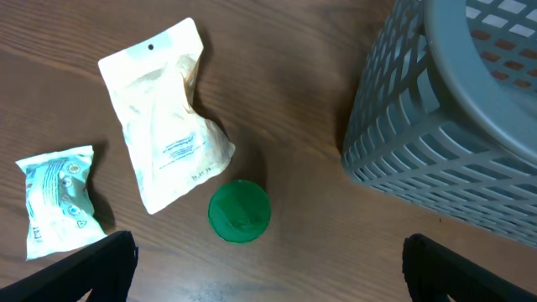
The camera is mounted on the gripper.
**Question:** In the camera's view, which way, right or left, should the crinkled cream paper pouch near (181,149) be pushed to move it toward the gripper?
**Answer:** right

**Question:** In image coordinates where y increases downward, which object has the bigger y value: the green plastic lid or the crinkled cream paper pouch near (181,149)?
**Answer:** the green plastic lid

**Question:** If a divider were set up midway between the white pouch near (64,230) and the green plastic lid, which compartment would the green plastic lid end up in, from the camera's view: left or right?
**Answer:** right

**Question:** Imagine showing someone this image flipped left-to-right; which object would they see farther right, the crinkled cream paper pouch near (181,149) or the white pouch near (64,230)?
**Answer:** the white pouch

